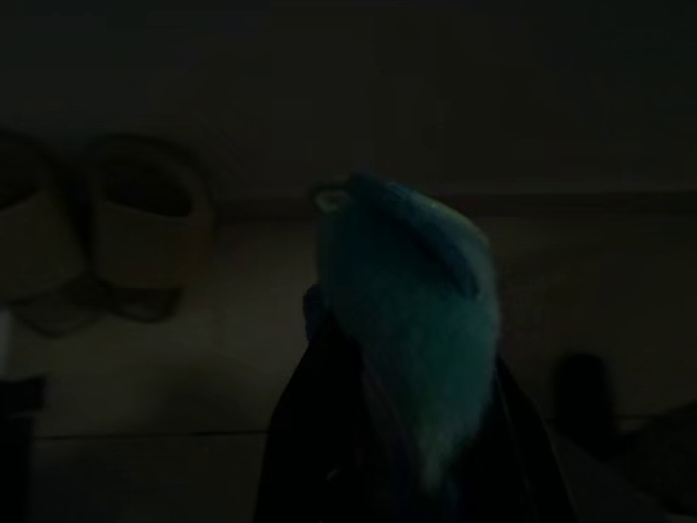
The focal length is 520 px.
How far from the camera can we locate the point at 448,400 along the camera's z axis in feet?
0.211

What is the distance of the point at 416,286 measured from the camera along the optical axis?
6.7cm

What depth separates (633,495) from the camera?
0.072 meters

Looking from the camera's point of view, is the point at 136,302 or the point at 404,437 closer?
the point at 404,437

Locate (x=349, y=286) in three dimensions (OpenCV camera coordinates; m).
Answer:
(0.000, 0.003, 0.071)

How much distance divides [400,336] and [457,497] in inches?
0.84

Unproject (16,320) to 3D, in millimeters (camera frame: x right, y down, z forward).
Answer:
(-353, 63, 550)

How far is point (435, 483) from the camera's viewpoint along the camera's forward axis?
6.4cm

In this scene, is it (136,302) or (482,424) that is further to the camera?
(136,302)

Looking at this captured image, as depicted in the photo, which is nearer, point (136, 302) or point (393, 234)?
point (393, 234)

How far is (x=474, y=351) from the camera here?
0.066m

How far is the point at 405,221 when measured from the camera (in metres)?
0.069

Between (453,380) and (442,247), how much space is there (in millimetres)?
17

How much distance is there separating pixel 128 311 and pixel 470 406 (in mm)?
642

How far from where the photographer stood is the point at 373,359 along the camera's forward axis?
6.8 centimetres

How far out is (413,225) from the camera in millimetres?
70
